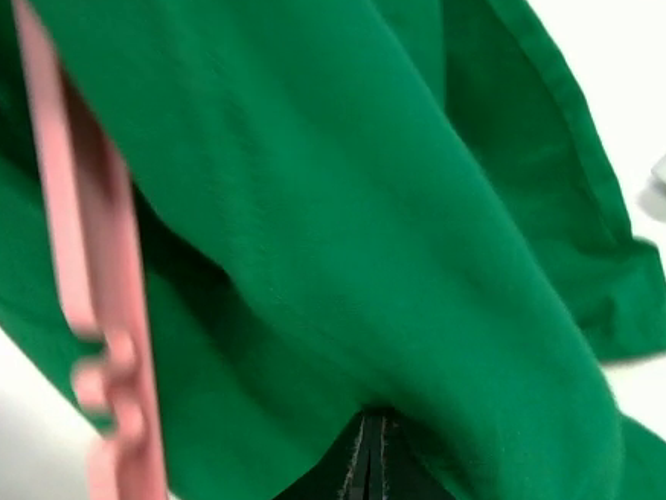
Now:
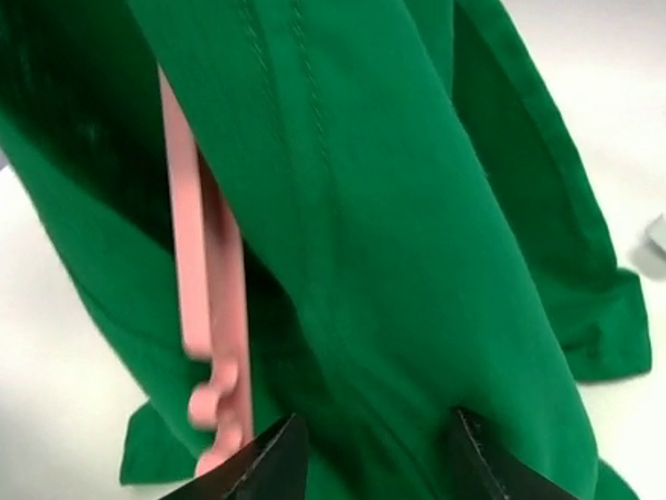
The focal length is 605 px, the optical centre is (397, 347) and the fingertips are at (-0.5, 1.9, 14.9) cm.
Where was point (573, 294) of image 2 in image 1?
[584, 265]
